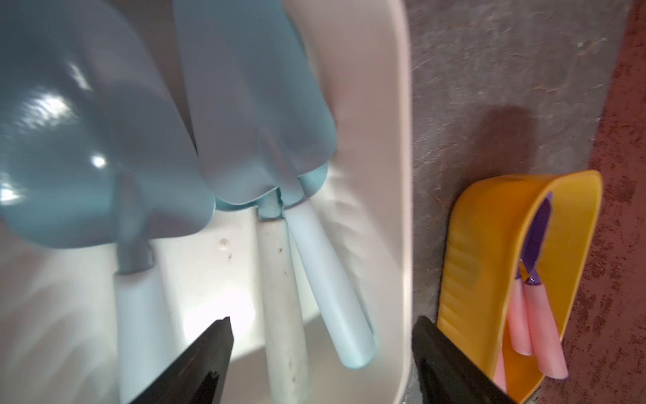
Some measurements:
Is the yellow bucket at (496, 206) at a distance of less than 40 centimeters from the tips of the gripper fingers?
yes
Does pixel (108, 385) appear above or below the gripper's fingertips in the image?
below
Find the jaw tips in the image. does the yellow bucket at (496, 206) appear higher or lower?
higher
